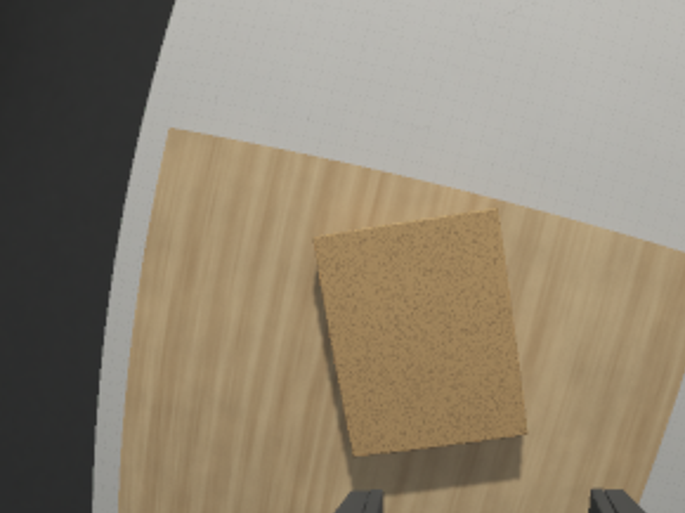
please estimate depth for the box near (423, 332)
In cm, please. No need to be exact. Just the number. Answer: 33
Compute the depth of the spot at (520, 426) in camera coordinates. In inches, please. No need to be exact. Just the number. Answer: 13
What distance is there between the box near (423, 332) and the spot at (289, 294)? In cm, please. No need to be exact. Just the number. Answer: 8
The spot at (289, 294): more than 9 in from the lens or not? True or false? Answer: true
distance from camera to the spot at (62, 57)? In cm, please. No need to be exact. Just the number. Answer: 135
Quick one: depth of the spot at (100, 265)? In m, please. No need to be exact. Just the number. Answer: 1.36
